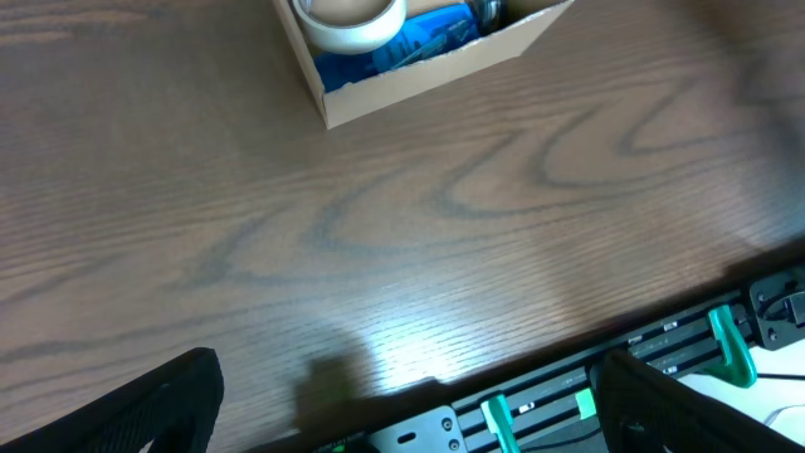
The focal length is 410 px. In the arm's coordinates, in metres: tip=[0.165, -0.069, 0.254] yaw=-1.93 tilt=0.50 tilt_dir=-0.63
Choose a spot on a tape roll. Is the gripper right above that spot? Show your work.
Tape roll: at (354, 39)
Where the gripper would land: (360, 275)
Offset right in the picture ≈ -0.009 m
Offset up in the picture ≈ 0.186 m
Picture right, in the arm's axes = (cos(yaw), sin(yaw)) = (cos(-1.93), sin(-1.93)) = (-0.352, -0.936)
Picture up, in the arm's axes = (-sin(yaw), cos(yaw)) = (0.936, -0.352)
Move = offset right × picture right + offset up × picture up = -0.009 × (-0.352, -0.936) + 0.186 × (0.936, -0.352) = (0.177, -0.057) m
Target = tip + move = (0.165, -0.069) + (0.177, -0.057) = (0.342, -0.126) m
Distance to move = √(0.177² + (-0.057)²) = 0.186 m
Lined up (within 0.02 m)? 0.186 ≥ 0.02, so no
